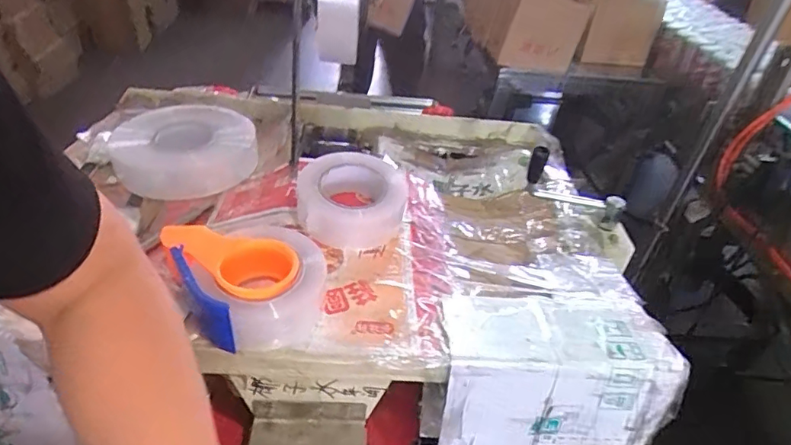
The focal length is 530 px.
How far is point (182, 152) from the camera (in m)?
0.710
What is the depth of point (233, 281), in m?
0.485
